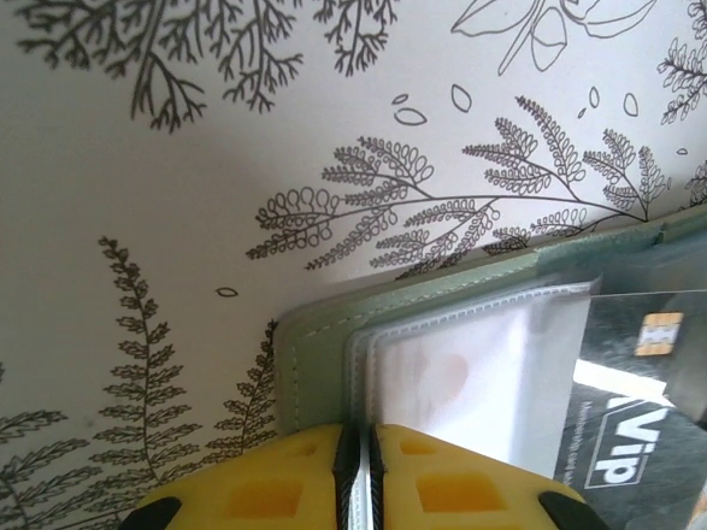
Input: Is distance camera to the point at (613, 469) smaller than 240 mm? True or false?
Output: True.
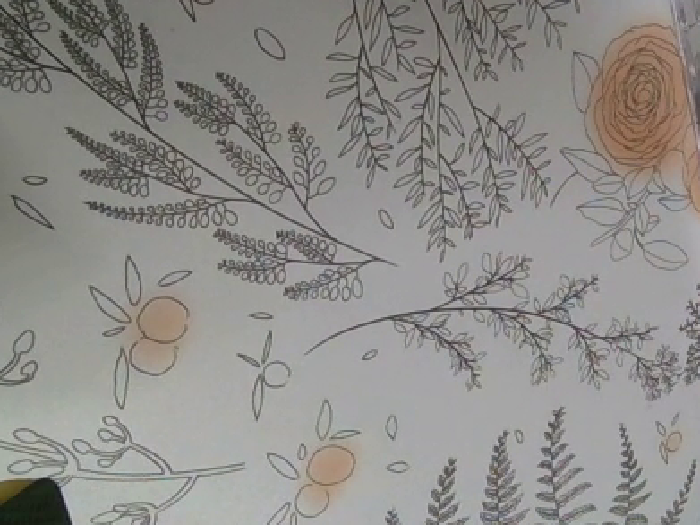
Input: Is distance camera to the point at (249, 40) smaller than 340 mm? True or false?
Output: True.
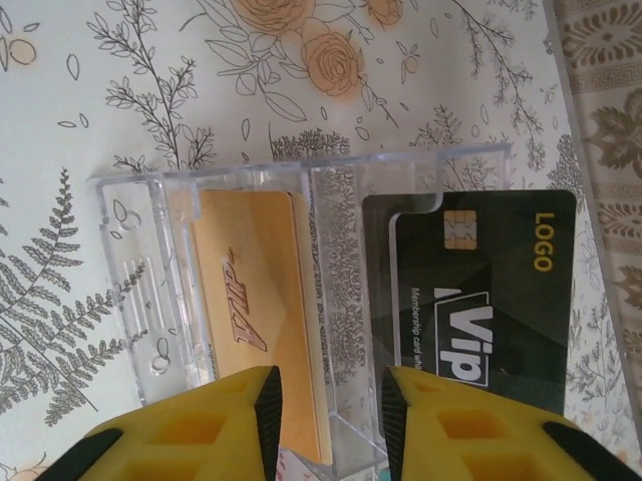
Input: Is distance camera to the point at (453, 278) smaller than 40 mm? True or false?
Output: False.
